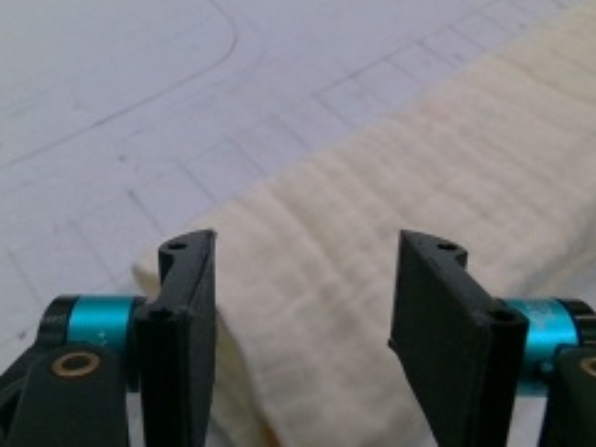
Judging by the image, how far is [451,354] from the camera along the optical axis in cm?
7.8

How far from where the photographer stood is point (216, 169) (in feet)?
0.575

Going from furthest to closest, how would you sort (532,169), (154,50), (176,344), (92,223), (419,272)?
(154,50) > (532,169) > (92,223) > (419,272) > (176,344)

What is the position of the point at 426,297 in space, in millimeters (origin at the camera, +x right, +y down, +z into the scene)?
(20, 12, 87)

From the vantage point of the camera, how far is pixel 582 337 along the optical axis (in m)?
0.078

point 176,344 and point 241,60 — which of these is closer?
point 176,344

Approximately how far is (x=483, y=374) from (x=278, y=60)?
0.168 meters

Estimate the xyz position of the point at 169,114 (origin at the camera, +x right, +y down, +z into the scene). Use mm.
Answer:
(-45, -38, 187)

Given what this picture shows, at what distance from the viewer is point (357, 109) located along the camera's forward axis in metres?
0.202

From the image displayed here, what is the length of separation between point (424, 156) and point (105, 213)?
10.4 centimetres

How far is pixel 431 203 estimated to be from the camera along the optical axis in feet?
0.558

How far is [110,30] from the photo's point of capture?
0.210 m

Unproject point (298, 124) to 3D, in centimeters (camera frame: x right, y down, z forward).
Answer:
(0.0, -3.5, 19.3)

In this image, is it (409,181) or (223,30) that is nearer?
(409,181)

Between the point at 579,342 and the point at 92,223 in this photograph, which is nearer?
the point at 579,342

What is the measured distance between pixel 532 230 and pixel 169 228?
10.9 cm

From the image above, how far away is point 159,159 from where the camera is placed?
17.4 cm

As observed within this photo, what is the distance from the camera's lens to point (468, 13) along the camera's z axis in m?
0.250

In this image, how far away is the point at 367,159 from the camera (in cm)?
17.9

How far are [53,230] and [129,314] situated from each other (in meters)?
0.089

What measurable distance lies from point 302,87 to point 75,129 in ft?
0.275

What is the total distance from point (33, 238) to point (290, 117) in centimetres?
9.6

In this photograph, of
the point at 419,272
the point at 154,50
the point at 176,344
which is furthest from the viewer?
the point at 154,50
